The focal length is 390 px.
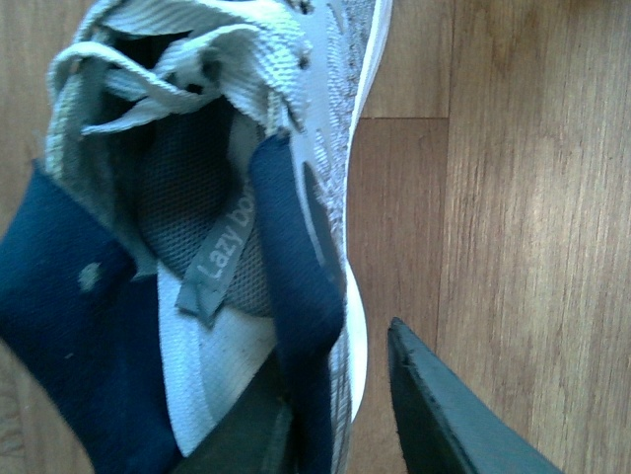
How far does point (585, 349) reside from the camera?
0.550 feet

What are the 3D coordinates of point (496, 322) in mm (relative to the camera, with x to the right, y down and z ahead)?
(78, 35, 169)

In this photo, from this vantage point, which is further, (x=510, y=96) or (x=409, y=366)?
(x=510, y=96)

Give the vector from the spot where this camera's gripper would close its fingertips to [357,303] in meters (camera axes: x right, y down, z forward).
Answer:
(0.010, 0.004, 0.065)

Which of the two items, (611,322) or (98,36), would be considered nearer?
(98,36)

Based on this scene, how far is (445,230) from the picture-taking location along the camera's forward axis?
0.164 meters

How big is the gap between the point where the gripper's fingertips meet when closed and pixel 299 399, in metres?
0.033

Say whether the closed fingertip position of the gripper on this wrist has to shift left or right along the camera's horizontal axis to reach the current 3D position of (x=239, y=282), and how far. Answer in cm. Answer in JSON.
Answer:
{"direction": "left", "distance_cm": 3.3}

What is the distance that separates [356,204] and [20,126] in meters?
0.153

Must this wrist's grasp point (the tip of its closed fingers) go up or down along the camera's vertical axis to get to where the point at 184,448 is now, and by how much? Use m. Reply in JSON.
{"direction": "down", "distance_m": 0.043}

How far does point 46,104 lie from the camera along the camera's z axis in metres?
0.170

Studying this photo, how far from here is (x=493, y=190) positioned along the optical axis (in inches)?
6.30

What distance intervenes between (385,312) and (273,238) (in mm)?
117

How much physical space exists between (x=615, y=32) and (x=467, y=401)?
15.8 centimetres

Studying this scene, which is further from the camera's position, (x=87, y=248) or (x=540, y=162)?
(x=540, y=162)

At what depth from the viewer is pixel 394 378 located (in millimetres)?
91

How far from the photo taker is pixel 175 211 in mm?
125

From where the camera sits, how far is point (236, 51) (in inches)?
2.72

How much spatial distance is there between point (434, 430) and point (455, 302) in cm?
10.8

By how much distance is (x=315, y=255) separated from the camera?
0.215 feet

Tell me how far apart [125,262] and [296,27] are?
0.054 meters

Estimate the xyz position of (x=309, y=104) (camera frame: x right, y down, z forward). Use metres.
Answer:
(-0.001, -0.027, 0.076)

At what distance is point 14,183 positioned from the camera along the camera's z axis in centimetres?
17.8

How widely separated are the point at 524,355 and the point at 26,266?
0.593 feet

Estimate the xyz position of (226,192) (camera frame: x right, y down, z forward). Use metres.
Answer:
(-0.029, -0.016, 0.127)
